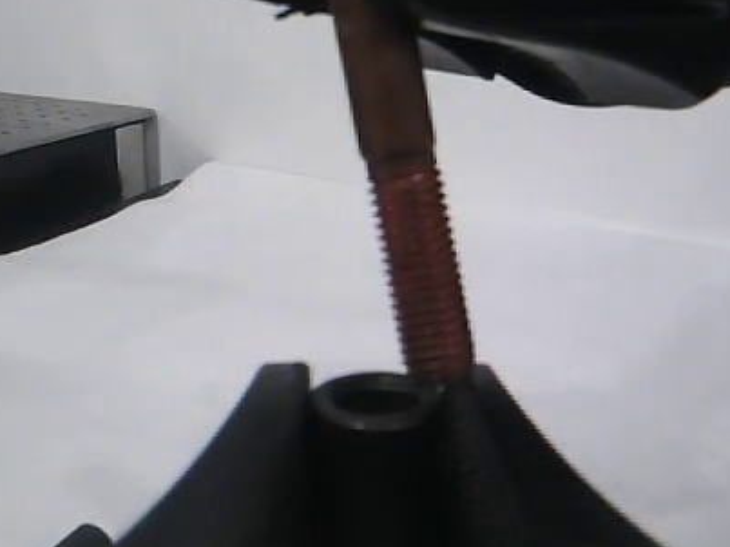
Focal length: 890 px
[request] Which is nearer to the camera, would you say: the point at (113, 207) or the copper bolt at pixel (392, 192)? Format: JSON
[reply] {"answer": "copper bolt at pixel (392, 192)"}
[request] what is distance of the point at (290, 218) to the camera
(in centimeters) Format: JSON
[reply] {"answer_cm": 71.2}
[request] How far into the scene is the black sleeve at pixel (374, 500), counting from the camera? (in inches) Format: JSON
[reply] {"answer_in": 4.1}
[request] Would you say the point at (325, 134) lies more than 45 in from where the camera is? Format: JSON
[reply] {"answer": false}
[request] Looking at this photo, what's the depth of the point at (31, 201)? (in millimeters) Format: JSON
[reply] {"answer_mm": 701}
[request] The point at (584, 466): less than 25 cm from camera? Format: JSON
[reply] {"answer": false}
